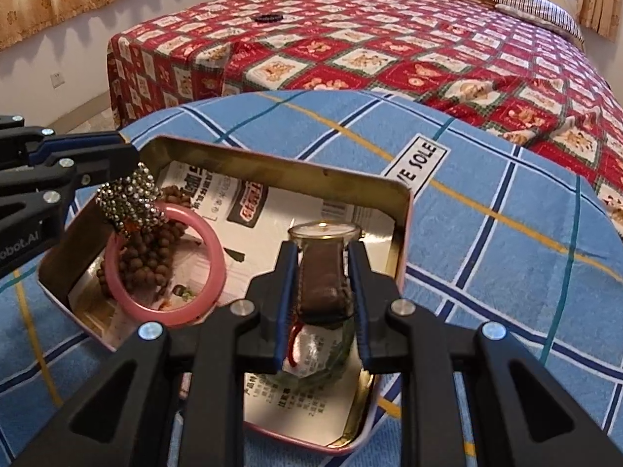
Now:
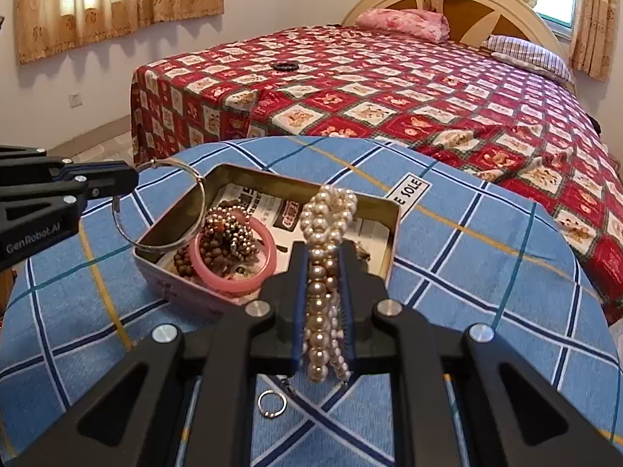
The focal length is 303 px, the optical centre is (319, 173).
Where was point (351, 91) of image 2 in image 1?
[342, 38]
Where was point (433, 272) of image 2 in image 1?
[460, 288]
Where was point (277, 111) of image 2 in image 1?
[253, 65]
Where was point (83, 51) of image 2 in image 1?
[60, 28]
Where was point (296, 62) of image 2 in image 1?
[280, 13]
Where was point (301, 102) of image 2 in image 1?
[281, 52]
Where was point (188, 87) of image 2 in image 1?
[158, 48]
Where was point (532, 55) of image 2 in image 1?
[539, 9]
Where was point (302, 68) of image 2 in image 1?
[286, 18]
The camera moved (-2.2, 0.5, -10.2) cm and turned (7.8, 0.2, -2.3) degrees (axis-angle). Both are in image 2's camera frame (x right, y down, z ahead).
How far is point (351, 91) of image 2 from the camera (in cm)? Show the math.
In image 1: (342, 38)
Lens distortion: too large to triangulate
Estimated depth ≈ 65.8 cm
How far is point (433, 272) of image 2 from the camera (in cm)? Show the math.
In image 1: (460, 288)
Lens distortion: too large to triangulate
Estimated depth ≈ 25.6 cm
